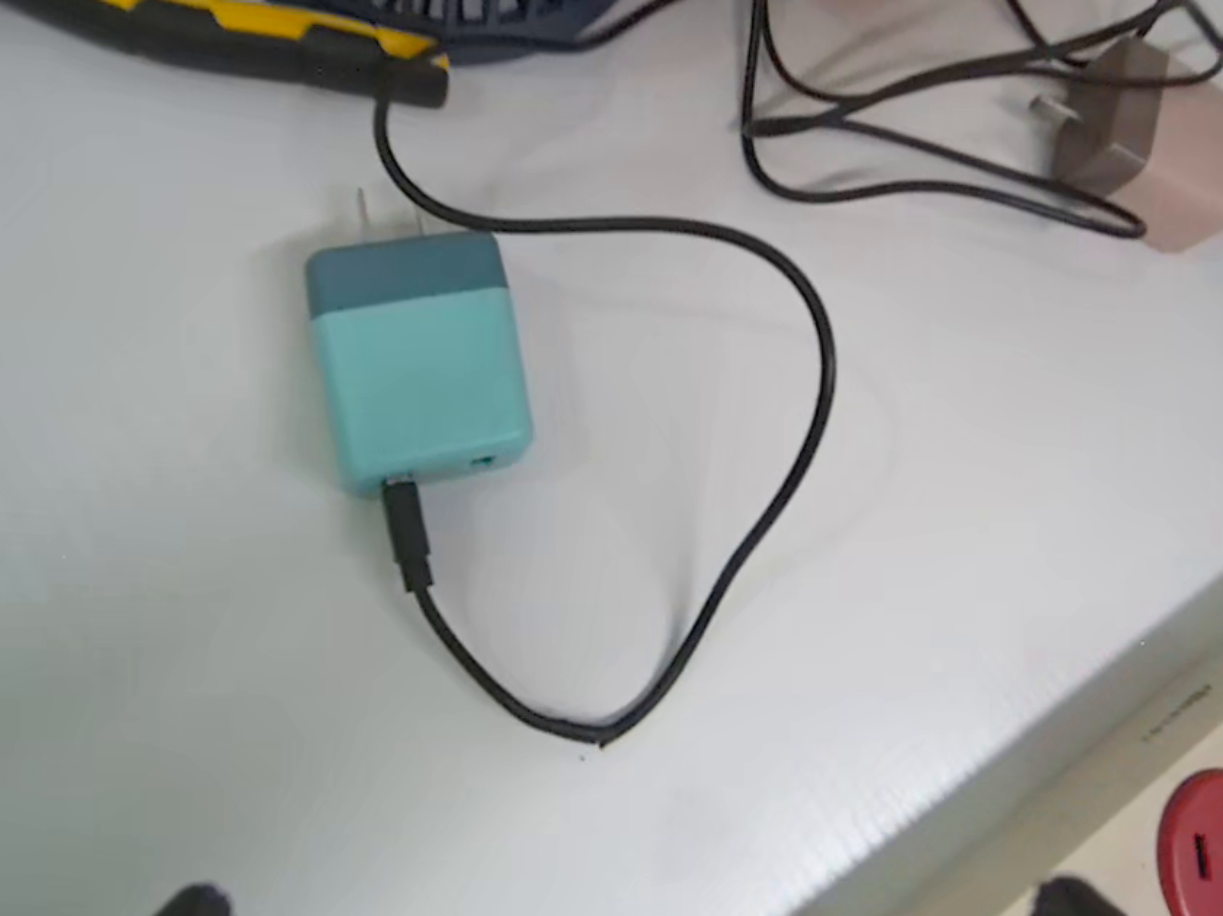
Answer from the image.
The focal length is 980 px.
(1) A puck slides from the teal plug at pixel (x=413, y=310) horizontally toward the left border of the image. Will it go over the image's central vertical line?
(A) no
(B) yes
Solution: A
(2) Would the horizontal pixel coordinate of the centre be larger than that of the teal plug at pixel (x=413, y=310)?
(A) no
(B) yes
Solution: B
